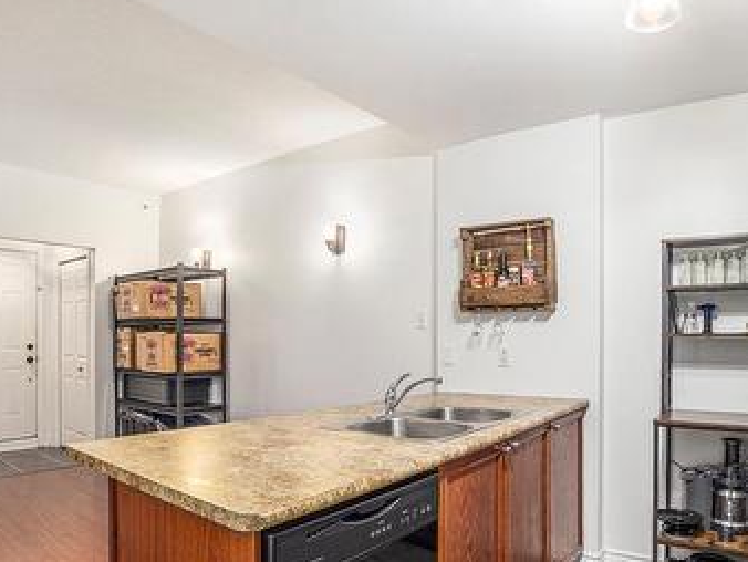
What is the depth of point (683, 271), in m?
2.66
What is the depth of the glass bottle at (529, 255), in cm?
297.3
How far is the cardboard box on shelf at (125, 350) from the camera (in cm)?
485.9
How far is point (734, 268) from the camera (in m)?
2.50
